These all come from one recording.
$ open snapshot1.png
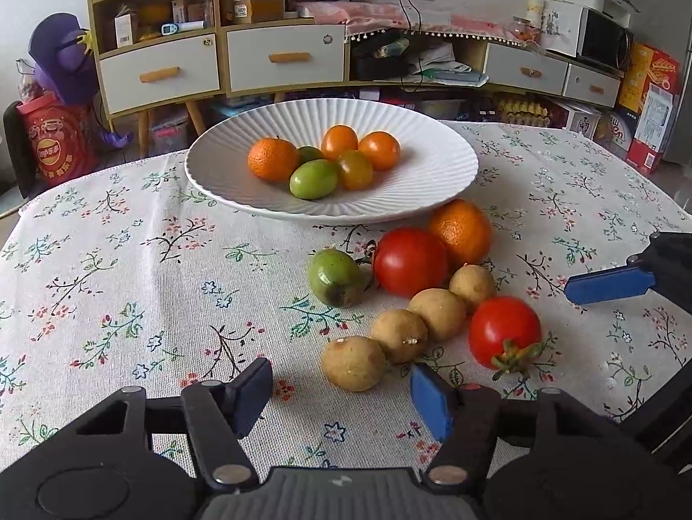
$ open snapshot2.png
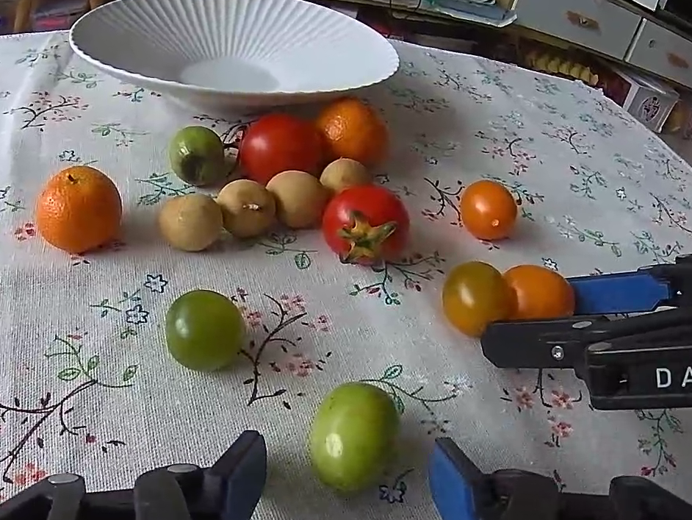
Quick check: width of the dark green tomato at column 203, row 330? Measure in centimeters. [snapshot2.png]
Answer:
Approx. 2.7 centimetres.
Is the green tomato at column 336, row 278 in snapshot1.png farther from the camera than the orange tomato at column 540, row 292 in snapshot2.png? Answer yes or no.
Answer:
No.
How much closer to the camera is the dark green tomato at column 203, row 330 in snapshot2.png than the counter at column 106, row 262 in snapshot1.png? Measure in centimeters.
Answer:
4.3 centimetres.
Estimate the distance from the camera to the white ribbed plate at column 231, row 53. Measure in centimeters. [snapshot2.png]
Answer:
Approx. 35.2 centimetres.
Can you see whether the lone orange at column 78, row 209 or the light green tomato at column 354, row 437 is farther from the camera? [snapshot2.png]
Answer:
The lone orange.
